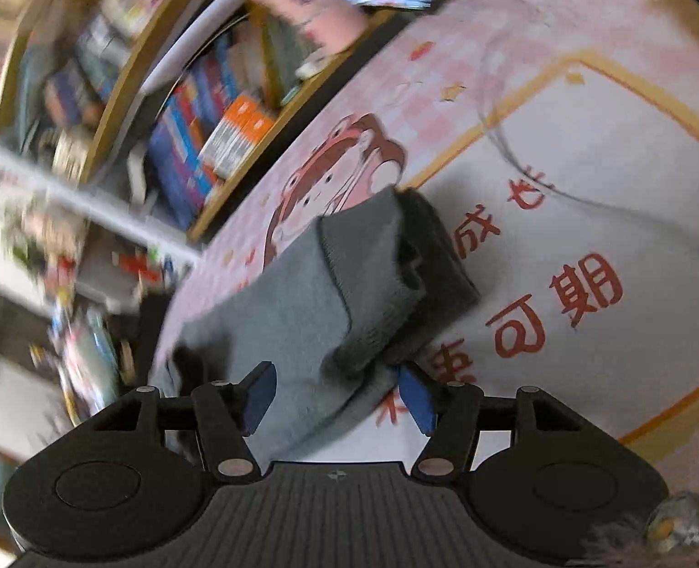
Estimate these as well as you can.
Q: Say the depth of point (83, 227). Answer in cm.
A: 63.1 cm
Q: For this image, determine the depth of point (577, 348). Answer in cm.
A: 10.9 cm
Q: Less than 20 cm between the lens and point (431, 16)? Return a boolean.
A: false
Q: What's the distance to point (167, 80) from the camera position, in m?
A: 0.431 m
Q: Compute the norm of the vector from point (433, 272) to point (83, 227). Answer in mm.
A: 841 mm
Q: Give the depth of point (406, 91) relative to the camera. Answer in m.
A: 0.302 m
